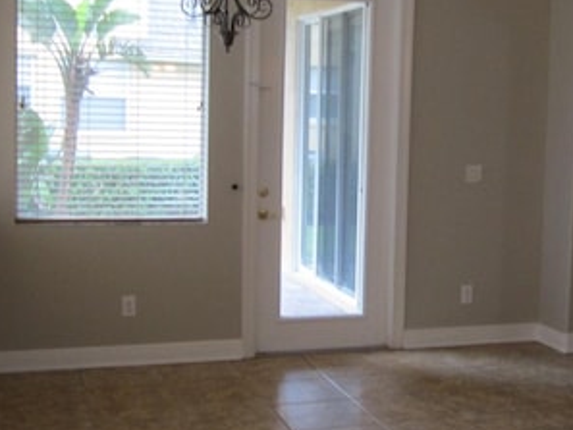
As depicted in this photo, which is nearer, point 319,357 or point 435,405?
point 435,405

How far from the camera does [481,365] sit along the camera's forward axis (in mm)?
5701

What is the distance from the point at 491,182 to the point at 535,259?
603 mm

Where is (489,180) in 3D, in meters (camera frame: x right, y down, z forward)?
(1.26, -0.22, 6.14)

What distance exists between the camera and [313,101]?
6.16m

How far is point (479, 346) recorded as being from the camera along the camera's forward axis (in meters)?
6.16

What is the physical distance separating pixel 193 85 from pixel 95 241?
1018 millimetres

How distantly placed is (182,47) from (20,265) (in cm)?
147

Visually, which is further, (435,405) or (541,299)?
(541,299)

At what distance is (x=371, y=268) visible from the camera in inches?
241

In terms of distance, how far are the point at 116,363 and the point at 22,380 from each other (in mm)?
523

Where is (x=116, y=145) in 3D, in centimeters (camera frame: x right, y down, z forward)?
(-92, -38, 560)

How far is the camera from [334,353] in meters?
5.98

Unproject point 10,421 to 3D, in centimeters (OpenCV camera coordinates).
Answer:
(-124, 94, 469)

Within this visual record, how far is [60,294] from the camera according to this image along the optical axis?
5.53m

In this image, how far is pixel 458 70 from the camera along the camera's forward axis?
6.00 metres

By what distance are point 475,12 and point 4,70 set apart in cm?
272

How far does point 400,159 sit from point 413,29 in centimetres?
77

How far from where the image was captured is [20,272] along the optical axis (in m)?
5.46

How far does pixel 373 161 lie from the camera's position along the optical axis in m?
6.03
